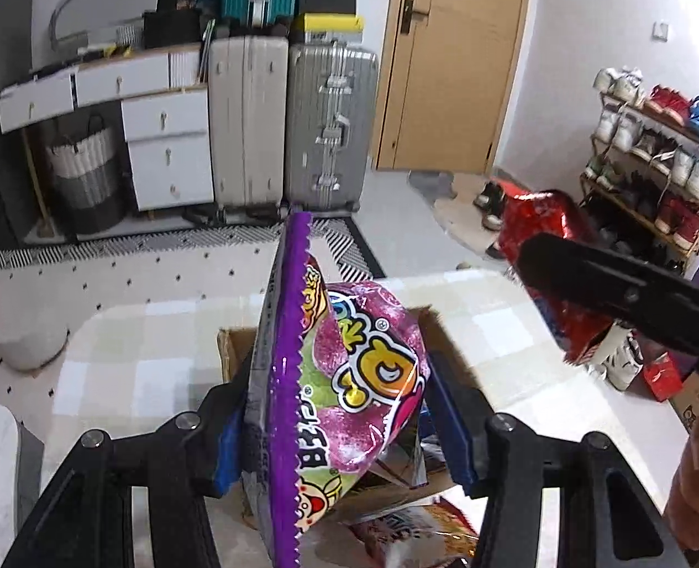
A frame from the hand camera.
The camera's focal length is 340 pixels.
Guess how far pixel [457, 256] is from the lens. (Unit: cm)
138.4 cm

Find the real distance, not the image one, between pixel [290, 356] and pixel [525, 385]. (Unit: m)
0.433 m

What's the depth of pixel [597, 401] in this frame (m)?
0.381 m

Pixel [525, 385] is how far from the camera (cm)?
40.6 cm

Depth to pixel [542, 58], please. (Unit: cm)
158.1 cm

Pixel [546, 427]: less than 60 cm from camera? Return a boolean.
True

